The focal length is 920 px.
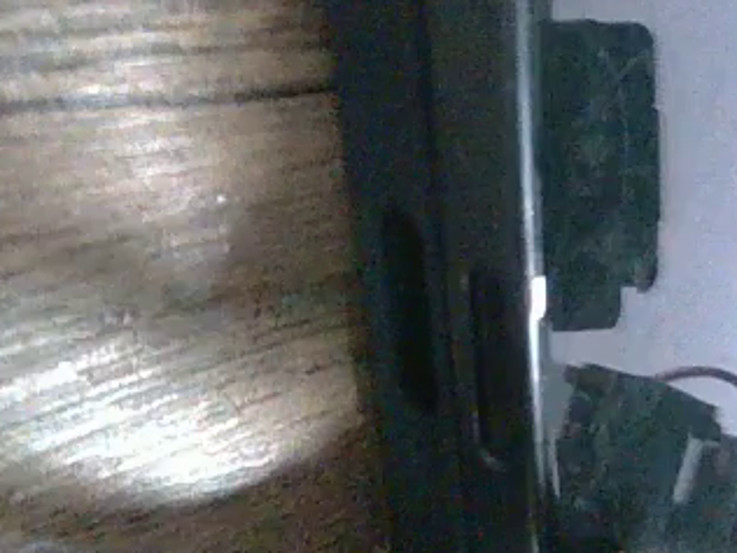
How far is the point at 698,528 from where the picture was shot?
11.4 cm

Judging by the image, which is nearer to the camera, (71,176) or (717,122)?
(71,176)

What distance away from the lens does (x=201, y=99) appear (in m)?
0.068

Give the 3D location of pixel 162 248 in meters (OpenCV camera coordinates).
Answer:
(-0.015, -0.002, 0.070)

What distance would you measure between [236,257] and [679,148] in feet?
0.150

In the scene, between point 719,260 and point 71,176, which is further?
point 719,260

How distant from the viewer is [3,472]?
0.224 ft

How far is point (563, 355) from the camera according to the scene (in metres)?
0.082

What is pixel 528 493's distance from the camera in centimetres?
8.3

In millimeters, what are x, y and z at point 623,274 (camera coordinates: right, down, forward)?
(25, 0, 87)

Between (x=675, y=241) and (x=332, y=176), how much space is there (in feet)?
0.127

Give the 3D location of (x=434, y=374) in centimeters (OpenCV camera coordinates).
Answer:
(0.6, 0.9, 8.2)

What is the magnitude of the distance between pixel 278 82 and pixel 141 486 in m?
0.034

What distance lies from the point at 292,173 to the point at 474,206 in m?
0.015

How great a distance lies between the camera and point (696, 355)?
4.06 inches

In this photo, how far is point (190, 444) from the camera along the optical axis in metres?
0.077

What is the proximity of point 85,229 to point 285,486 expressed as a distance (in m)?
0.032

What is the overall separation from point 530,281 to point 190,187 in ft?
0.090

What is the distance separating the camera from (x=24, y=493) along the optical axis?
0.229 feet

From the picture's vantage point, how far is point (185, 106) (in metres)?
0.068
